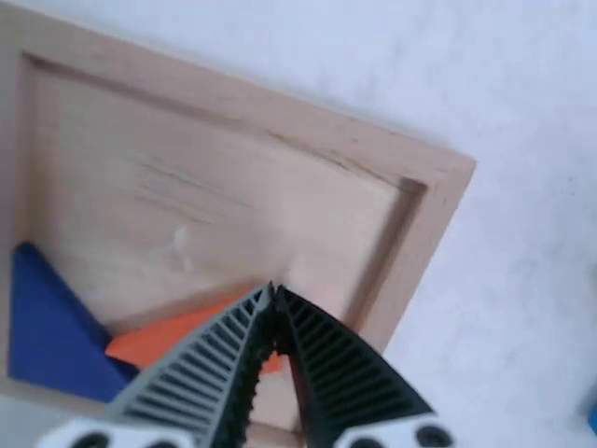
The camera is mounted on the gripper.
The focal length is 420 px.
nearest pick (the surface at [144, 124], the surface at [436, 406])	the surface at [144, 124]
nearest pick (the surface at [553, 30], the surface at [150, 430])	the surface at [150, 430]
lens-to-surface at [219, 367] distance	9 cm
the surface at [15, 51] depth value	10 cm
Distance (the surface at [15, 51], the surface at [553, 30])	13 cm
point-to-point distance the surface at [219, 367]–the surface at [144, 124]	6 cm
